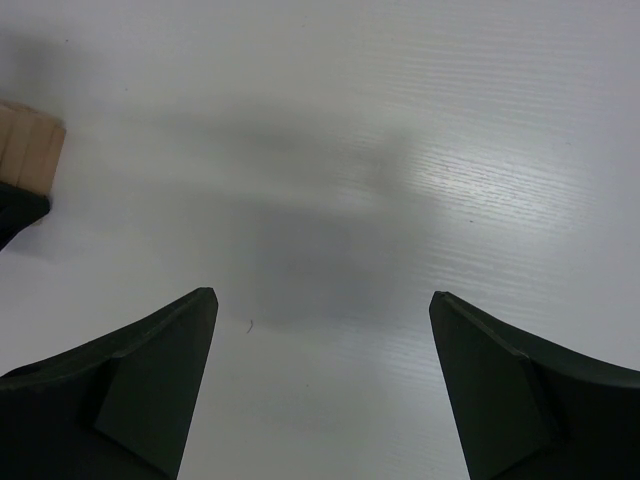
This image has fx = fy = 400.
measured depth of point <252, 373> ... 11 in
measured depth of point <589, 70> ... 8 in
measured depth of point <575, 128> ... 9 in
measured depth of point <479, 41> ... 9 in
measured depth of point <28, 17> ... 10 in
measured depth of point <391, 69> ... 9 in
